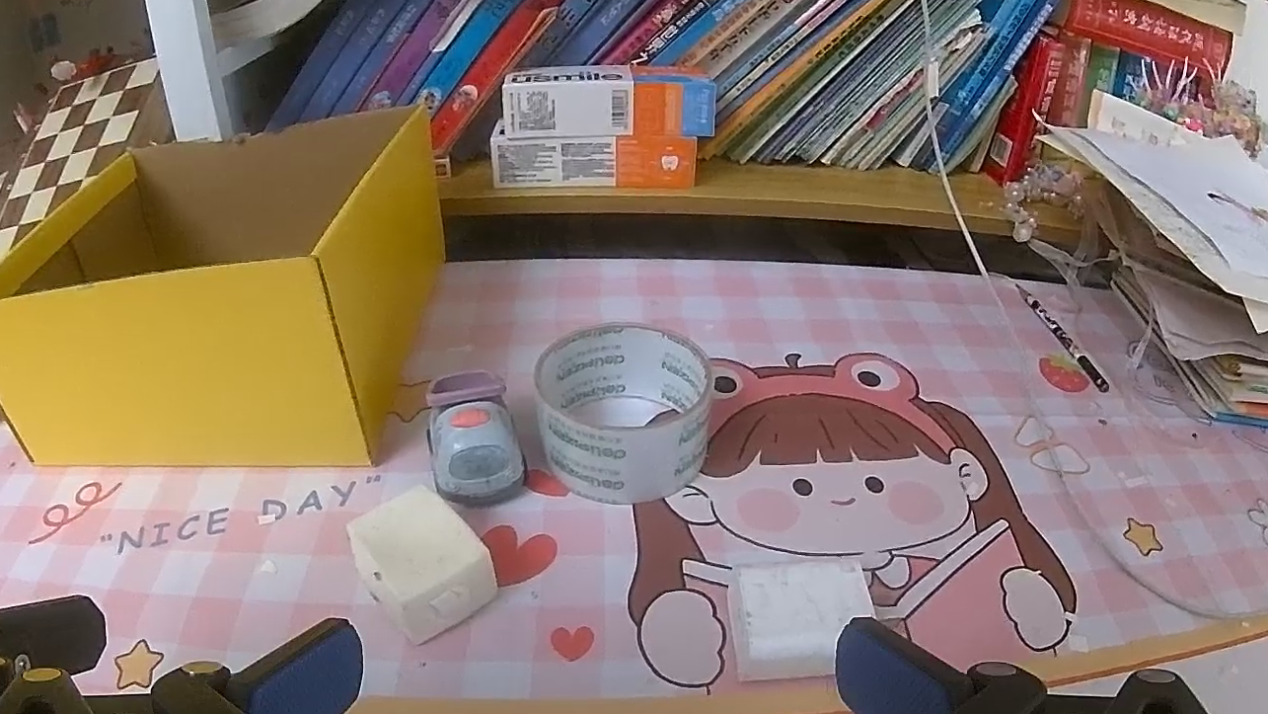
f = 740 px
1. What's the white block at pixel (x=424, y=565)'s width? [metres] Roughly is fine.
0.05 metres, roughly.
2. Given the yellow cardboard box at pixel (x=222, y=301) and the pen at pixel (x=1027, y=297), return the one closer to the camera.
The yellow cardboard box is closer.
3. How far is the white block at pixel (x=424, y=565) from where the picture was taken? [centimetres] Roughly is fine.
Estimated at 27 centimetres.
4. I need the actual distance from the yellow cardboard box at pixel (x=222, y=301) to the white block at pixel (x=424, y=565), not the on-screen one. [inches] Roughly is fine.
Straight line: 6 inches.
